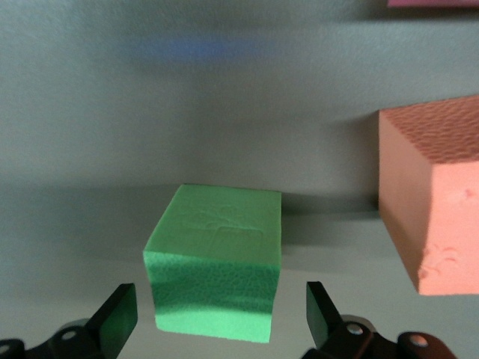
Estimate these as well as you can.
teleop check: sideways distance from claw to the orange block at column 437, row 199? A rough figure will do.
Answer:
0.07 meters to the right.
